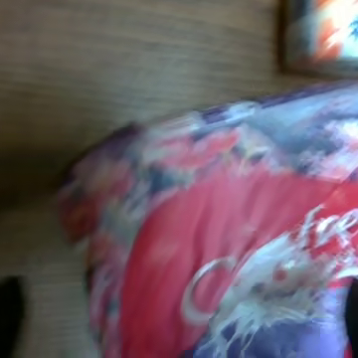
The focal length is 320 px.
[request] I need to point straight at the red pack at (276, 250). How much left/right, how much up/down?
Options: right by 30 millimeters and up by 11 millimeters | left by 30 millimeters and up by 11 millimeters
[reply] right by 30 millimeters and up by 11 millimeters
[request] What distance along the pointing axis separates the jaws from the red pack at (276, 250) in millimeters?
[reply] 6 millimeters
